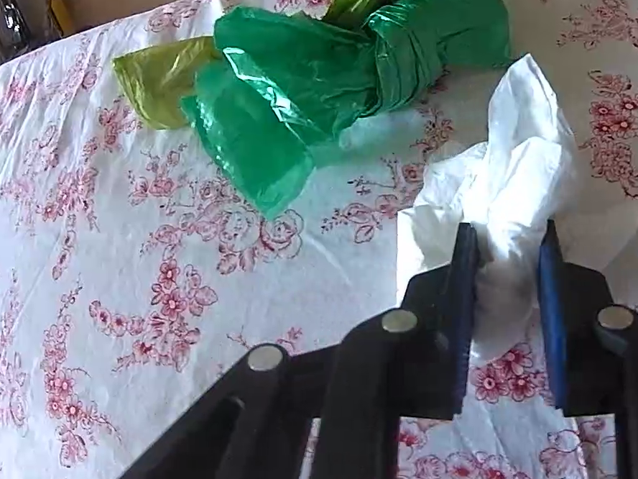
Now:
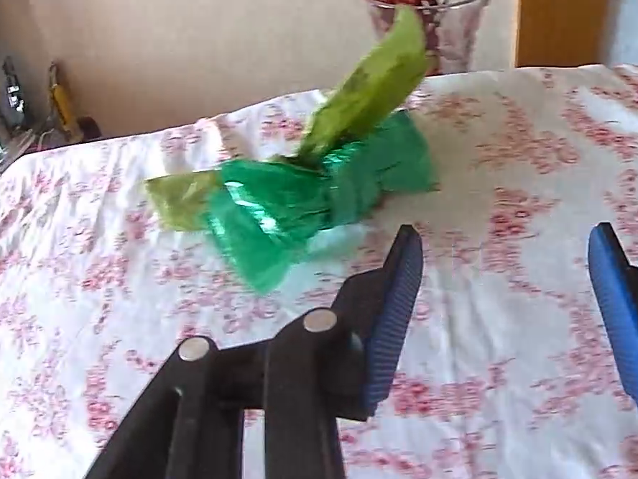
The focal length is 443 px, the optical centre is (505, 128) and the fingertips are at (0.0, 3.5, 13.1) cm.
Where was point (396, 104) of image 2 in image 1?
out of view
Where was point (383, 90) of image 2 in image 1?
out of view
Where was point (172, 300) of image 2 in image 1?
[149, 227]
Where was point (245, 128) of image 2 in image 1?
out of view
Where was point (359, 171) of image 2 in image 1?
[417, 35]
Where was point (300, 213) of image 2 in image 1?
[333, 91]
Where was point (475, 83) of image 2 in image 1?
out of view
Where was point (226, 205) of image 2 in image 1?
[223, 82]
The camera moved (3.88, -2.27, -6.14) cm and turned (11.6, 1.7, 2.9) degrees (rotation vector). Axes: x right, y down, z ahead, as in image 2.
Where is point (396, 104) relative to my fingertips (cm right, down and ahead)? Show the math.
In image 1: out of view, so can't triangulate
Depth: about 25.3 cm
Right of the camera: about -6.4 cm
Down from the camera: about -1.4 cm
Offset = (right, down, depth) - fingertips = (-6.4, -1.4, 25.3) - (0.0, 3.5, 13.1) = (-6.4, -4.9, 12.2) cm
Is that point where the fingertips would close? no
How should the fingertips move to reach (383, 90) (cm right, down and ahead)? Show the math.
In image 1: out of view, so can't triangulate
Depth: about 23.8 cm
Right of the camera: about -6.8 cm
Down from the camera: about -2.1 cm
Offset = (right, down, depth) - fingertips = (-6.8, -2.1, 23.8) - (0.0, 3.5, 13.1) = (-6.8, -5.6, 10.7) cm
Is that point where the fingertips would close? no
